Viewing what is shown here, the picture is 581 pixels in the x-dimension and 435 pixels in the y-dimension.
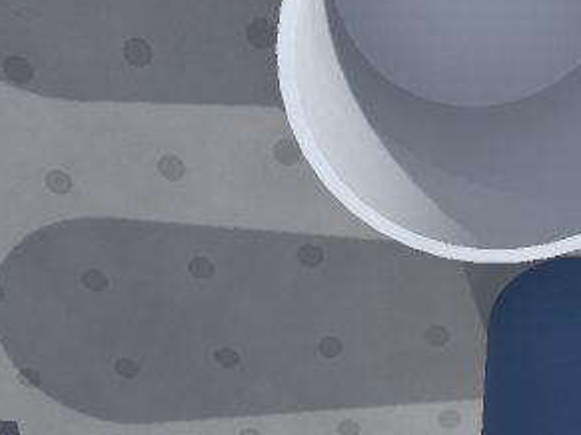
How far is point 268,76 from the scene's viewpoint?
24.6 centimetres

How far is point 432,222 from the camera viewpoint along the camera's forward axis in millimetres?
179

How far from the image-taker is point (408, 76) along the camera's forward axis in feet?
0.777

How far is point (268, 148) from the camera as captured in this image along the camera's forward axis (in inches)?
10.07

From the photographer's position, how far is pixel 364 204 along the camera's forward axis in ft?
0.560

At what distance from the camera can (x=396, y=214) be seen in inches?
6.90

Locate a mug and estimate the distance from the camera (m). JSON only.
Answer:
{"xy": [514, 30], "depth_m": 0.228}

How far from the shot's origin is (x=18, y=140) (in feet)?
0.867

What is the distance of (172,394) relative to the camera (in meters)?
0.302
